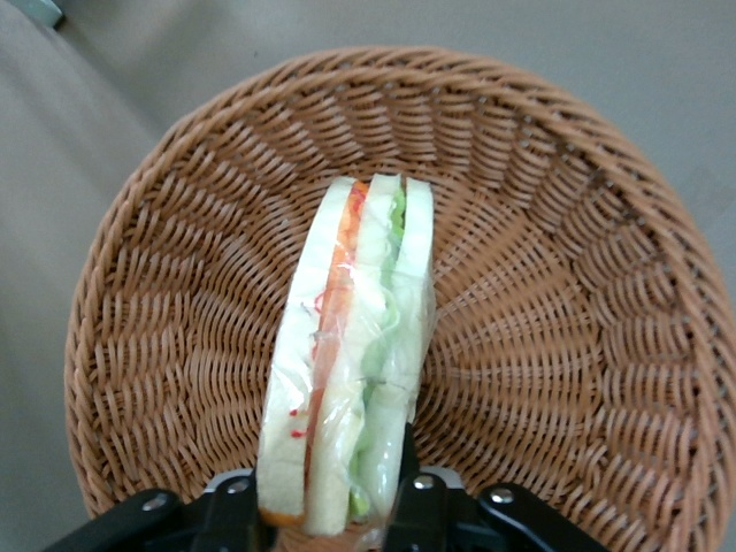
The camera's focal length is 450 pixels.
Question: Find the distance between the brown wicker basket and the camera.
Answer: 211mm

